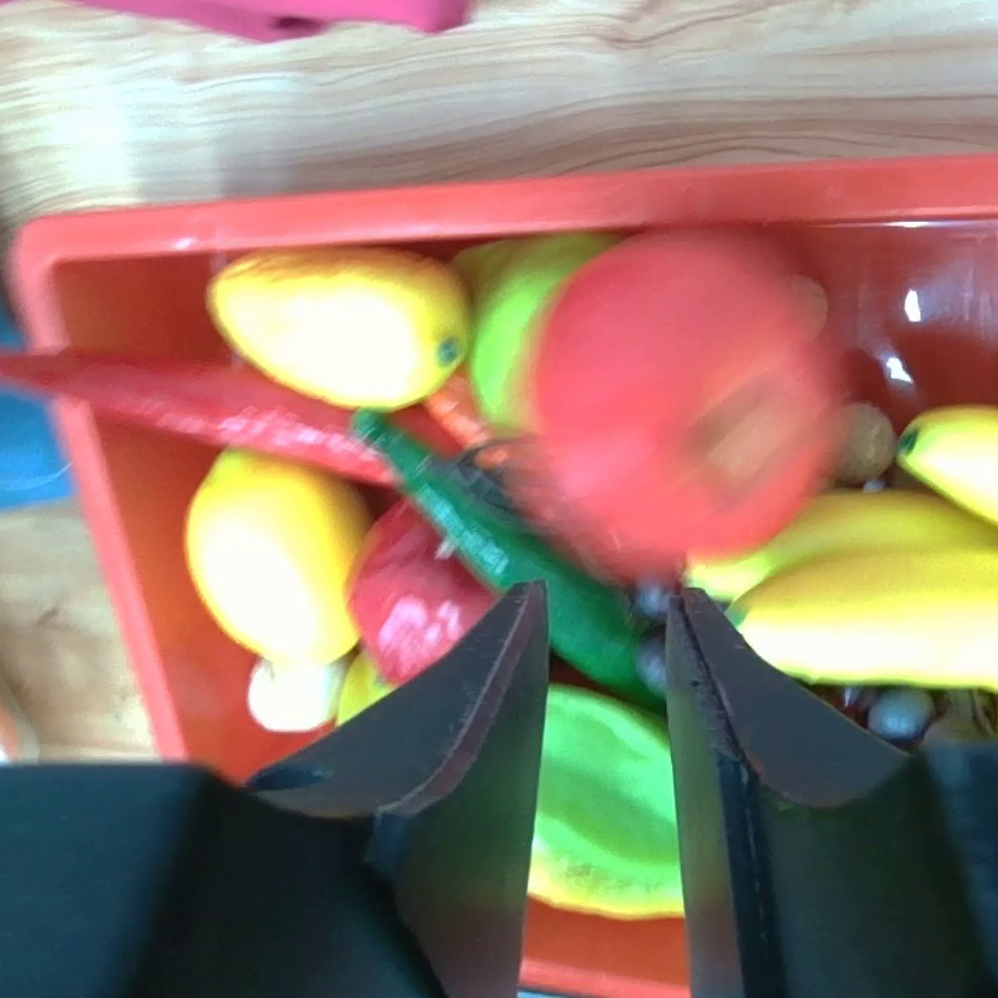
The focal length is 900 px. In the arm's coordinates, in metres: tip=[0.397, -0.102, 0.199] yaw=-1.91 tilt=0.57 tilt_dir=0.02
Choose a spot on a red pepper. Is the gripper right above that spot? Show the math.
Red pepper: at (212, 404)
Going straight down, the gripper lands at: (662, 485)
Offset right in the picture: about -0.169 m
Offset up in the picture: about -0.007 m, ignoring height (the point only appears above the landing spot because of the viewpoint)
Picture right, in the arm's axes = (cos(yaw), sin(yaw)) = (cos(-1.91), sin(-1.91)) = (-0.333, -0.943)
Picture up, in the arm's axes = (-sin(yaw), cos(yaw)) = (0.943, -0.333)
Move = offset right * picture right + offset up * picture up = -0.169 * (-0.333, -0.943) + (-0.007) * (0.943, -0.333) = (0.050, 0.162) m
New position = tip + move = (0.397, -0.102) + (0.050, 0.162) = (0.447, 0.060) m
Distance to move = sqrt(0.050^2 + 0.162^2) = 0.170 m
Lined up (within 0.02 m)? 0.170 >= 0.02, so no
